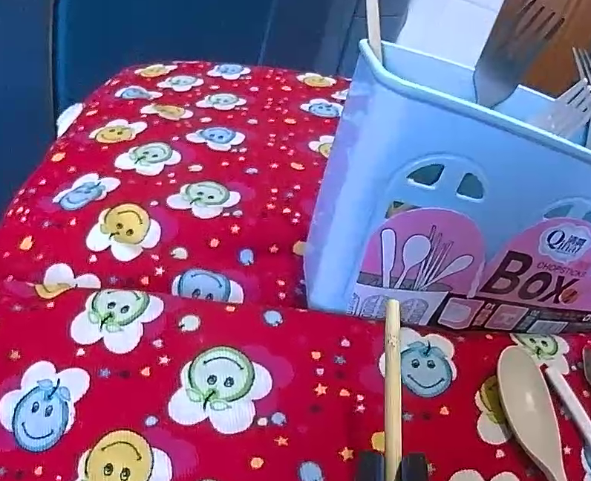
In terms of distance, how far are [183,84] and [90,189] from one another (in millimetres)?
184

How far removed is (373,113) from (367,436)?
118 mm

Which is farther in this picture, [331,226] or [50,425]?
[331,226]

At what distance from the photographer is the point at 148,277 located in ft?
0.727

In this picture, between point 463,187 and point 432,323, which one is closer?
point 463,187

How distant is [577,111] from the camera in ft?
0.666

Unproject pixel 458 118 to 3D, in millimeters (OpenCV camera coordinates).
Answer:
(53, -44, 147)

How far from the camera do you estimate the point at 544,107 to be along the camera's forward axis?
20.4cm

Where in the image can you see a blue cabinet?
(36,23)

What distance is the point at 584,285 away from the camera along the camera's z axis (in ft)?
0.655

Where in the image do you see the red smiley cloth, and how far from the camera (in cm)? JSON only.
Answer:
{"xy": [125, 402], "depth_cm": 15.8}

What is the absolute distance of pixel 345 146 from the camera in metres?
0.186

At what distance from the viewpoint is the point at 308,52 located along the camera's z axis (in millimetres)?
1068

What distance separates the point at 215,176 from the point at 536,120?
7.36 inches

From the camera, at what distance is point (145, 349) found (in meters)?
0.178

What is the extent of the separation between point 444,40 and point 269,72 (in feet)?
3.935

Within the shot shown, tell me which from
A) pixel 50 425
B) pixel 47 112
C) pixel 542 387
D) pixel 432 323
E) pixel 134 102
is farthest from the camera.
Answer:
pixel 47 112

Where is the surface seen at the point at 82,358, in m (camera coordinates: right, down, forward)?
(-0.090, 0.042, 0.171)

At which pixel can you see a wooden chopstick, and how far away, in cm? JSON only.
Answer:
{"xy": [393, 402], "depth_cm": 12.1}

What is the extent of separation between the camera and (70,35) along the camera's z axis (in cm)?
50.3
